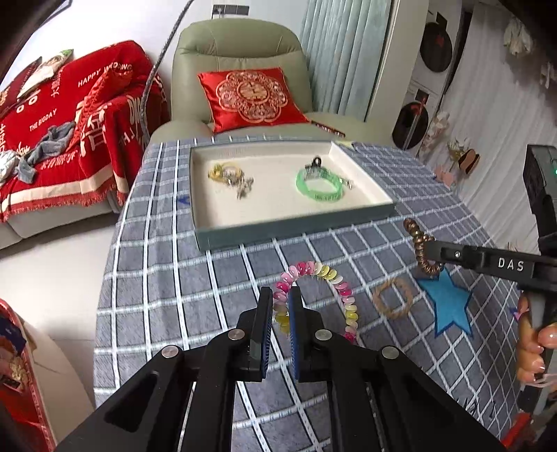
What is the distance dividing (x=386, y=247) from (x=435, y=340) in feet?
0.48

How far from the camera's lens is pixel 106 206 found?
743mm

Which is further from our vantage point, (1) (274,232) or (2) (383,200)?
(2) (383,200)

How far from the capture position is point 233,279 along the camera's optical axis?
0.701 feet

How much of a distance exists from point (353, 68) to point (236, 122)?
711 mm

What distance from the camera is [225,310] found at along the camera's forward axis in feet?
0.62

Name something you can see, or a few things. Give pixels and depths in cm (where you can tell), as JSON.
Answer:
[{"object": "red cushion", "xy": [249, 95], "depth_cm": 74.8}, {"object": "green bangle", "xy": [319, 184]}, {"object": "braided tan ring", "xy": [393, 302]}, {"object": "red throw", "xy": [70, 138]}, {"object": "pink-and-yellow beaded bracelet", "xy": [323, 271]}, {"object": "jewelry tray", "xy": [292, 231], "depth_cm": 25.5}]

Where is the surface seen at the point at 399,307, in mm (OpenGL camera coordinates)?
(137, -81, -212)

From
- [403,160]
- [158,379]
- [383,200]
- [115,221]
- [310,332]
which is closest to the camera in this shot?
[158,379]

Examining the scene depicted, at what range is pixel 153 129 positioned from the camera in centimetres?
95.2

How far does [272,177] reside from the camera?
34.3 centimetres

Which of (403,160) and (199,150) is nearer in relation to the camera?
(199,150)

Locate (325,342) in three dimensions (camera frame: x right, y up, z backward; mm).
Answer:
(17, -39, -72)

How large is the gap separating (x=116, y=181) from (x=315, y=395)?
2.900ft

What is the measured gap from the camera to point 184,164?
351 mm

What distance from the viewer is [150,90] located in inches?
33.27

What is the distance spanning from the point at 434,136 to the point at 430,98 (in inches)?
17.47

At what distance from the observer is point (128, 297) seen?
0.18 metres
